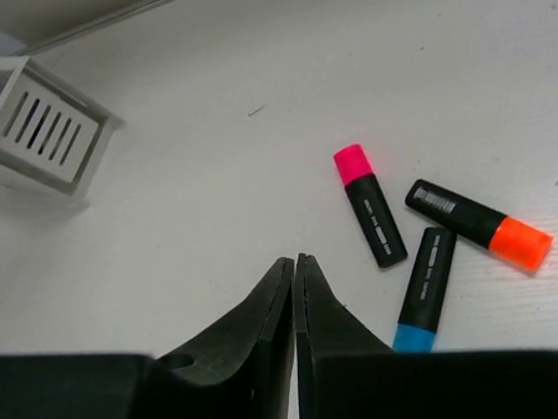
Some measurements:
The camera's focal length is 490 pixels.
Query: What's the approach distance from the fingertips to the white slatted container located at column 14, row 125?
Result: ~283 millimeters
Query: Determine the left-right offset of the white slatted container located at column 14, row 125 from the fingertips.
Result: 285 millimeters to the left
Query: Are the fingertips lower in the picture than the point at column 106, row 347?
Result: no
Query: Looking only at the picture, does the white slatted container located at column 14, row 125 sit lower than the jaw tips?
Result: no
